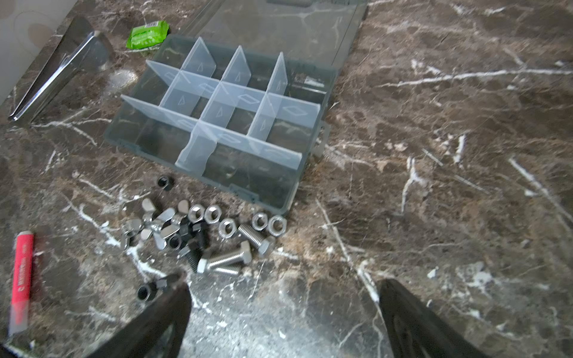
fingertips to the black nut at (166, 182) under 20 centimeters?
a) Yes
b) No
b) No

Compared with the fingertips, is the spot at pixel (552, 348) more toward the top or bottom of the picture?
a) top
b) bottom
b) bottom

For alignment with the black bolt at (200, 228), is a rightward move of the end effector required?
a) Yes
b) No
b) No

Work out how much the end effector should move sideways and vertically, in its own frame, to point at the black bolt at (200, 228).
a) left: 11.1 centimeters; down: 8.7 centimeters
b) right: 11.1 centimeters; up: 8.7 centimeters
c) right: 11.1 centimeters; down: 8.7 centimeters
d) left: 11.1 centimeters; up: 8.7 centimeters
a) left: 11.1 centimeters; down: 8.7 centimeters

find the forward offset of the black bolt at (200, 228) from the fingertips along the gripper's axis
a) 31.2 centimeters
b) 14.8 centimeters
b) 14.8 centimeters

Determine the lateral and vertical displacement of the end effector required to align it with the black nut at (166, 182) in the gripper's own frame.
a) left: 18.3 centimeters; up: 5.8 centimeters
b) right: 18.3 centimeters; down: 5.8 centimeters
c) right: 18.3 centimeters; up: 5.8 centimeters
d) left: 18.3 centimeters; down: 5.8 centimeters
d) left: 18.3 centimeters; down: 5.8 centimeters

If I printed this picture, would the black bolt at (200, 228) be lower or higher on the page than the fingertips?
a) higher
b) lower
a) higher

